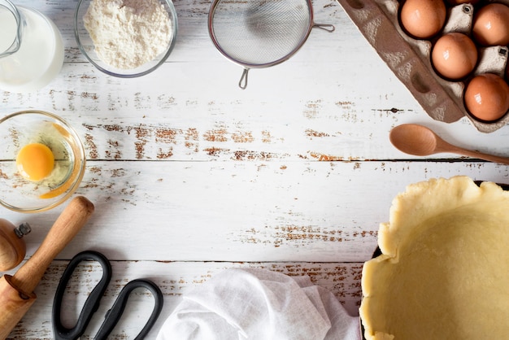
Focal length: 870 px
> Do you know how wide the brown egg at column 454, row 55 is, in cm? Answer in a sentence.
It's about 4.4 centimeters across.
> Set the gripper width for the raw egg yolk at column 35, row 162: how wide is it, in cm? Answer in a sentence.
I'd put it at 3.8 centimeters.
